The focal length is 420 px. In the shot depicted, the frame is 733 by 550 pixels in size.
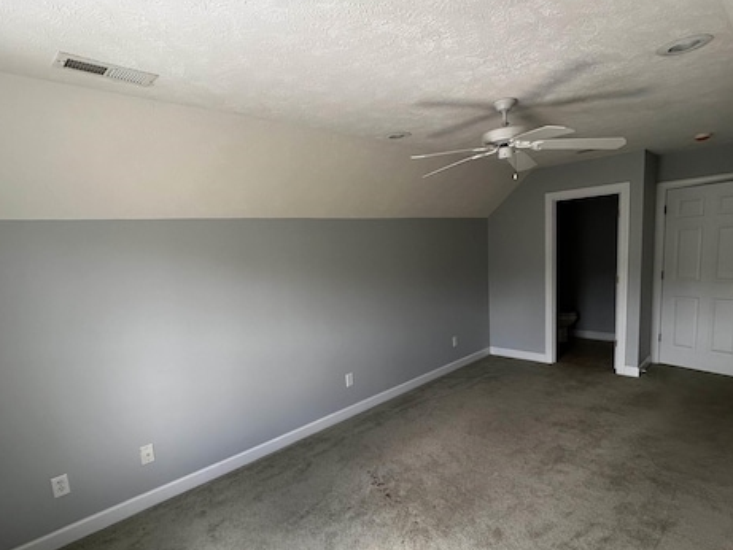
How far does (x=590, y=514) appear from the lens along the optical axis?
2315 millimetres

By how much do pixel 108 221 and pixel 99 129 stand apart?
573mm

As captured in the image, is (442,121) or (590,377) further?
(590,377)

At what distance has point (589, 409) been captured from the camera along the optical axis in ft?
12.3

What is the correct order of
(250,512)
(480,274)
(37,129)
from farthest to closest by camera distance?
(480,274)
(250,512)
(37,129)

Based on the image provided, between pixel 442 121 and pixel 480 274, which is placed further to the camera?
pixel 480 274

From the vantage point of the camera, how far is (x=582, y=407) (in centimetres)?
378

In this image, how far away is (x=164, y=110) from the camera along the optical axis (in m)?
2.21

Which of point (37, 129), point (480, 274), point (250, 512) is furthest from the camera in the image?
point (480, 274)

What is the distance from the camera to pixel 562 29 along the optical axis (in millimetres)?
1730

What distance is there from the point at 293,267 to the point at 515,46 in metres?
2.16

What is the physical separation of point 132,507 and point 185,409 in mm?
642

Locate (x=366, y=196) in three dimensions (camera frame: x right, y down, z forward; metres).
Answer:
(0.00, -0.66, 3.71)

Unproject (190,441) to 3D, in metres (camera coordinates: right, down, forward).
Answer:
(-1.19, 1.13, 2.77)

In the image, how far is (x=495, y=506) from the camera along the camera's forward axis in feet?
7.99

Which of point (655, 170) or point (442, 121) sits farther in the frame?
point (655, 170)

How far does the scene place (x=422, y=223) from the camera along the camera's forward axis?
181 inches

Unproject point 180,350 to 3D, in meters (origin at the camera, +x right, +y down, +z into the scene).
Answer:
(-1.22, 0.51, 2.73)

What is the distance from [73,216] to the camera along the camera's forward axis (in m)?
2.32

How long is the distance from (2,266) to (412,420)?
9.98 ft

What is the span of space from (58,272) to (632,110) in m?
3.61

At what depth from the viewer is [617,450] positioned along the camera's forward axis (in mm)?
3001

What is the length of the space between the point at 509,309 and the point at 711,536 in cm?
342
